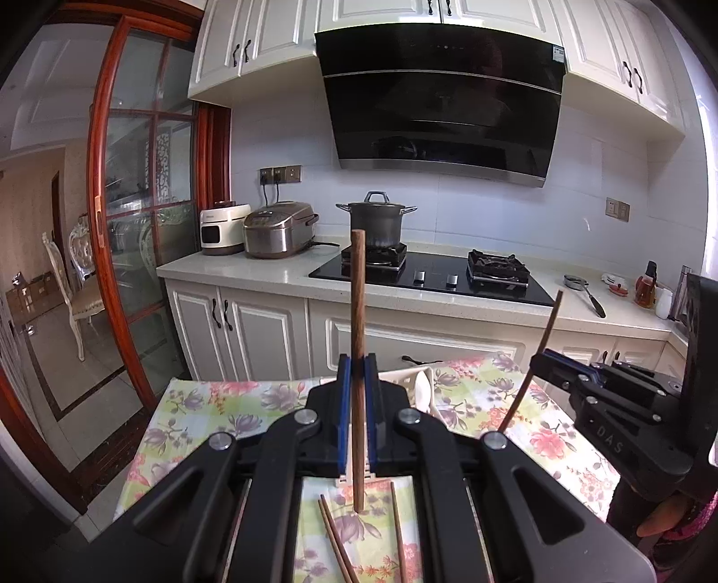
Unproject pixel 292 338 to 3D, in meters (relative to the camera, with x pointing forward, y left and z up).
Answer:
(0.933, 0.225, -0.148)

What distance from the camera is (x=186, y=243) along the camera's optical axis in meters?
1.368

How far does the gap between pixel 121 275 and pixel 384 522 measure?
1390 mm

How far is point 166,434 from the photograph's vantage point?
1.179ft

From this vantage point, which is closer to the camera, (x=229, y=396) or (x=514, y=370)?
(x=229, y=396)

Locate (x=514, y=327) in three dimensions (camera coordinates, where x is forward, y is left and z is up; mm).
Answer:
(693, -444, -91)

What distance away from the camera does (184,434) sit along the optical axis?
14.63 inches

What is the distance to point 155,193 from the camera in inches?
42.14

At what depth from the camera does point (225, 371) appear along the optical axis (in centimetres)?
113.3

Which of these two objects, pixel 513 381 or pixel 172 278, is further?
pixel 172 278

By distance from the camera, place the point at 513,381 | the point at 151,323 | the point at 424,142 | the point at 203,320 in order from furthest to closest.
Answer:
the point at 151,323, the point at 203,320, the point at 424,142, the point at 513,381

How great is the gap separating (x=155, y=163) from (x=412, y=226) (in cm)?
134.7

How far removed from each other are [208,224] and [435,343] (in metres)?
1.063

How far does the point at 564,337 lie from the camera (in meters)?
0.654

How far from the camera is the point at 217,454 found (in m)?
0.061

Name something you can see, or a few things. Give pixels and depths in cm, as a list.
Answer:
- round wooden chopstick (357, 315): 11.7 cm
- basket (422, 377): 34.7 cm
- floral tablecloth (216, 403): 45.8 cm

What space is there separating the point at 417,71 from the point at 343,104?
31.8cm

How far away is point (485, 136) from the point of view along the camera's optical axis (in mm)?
850
